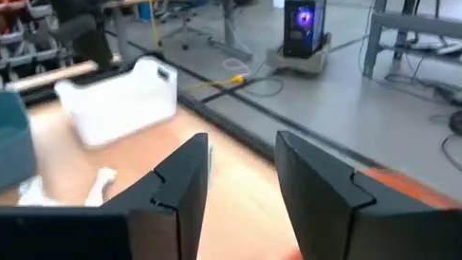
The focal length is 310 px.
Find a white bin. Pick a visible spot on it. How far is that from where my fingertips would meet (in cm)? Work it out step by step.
Where the fingertips would meet: pixel (240, 143), depth: about 10.9 cm
White bin: pixel (116, 106), depth: about 51.1 cm
Ahead = object depth - fingertip depth = 51.1 - 10.9 = 40.2 cm
Right of the fingertips: about -16.7 cm
Down from the fingertips: about 0.7 cm
Straight-line distance = sqrt(ahead^2 + right^2 + down^2) = sqrt(40.2^2 + (-16.7)^2 + 0.7^2) = 43.5 cm
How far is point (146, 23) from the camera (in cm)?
514.2
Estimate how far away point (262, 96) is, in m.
2.709
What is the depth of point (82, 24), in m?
0.450
